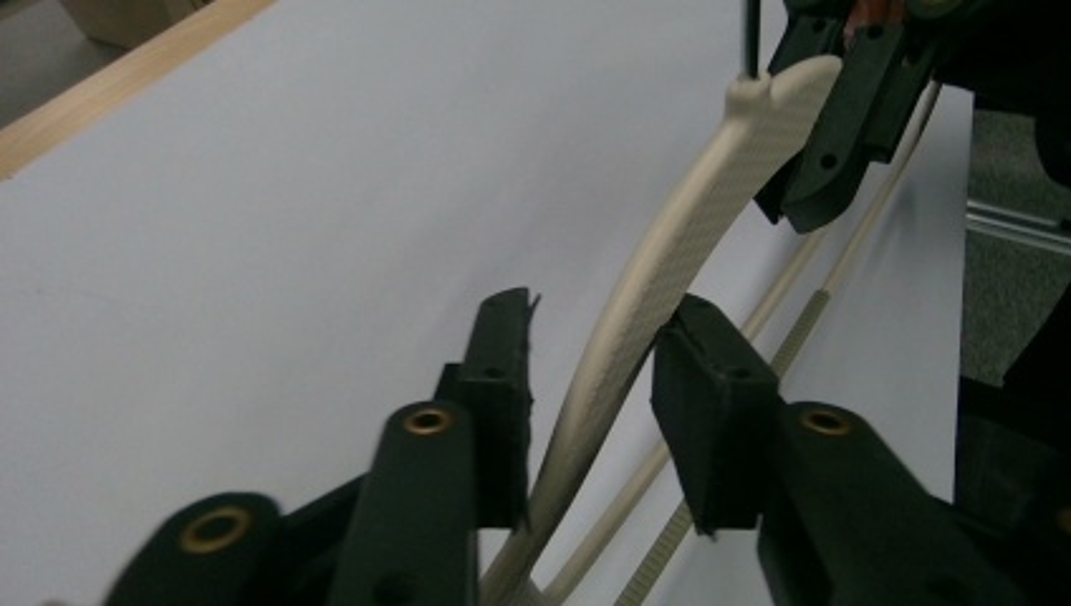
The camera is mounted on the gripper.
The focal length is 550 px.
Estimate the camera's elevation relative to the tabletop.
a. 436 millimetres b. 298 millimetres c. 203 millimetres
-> c
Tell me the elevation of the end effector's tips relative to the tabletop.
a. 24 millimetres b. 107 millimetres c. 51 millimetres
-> b
